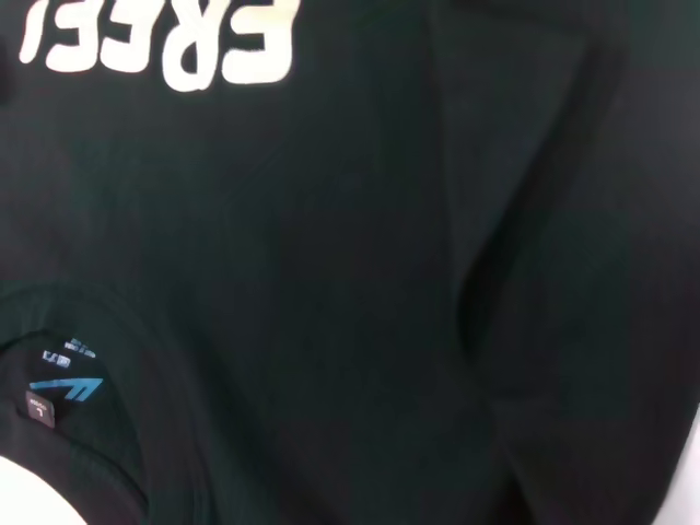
(1) So which is further, pixel (252,264) or pixel (525,223)? Tell me briefly.
Solution: Of the pair pixel (252,264) and pixel (525,223), the one farther out is pixel (252,264).
(2) So which is further, pixel (651,474) or pixel (331,67)? Tell me briefly.
Solution: Of the pair pixel (651,474) and pixel (331,67), the one farther out is pixel (331,67).
(3) Range to pixel (467,61)? Tell me briefly.
Solution: Pixel (467,61) lies at roughly 23.1 centimeters from the camera.
(4) I want to know how far pixel (305,487) is from the camera. Tell me briefly.
Solution: Along the camera's viewing axis, pixel (305,487) is 23.5 centimeters out.
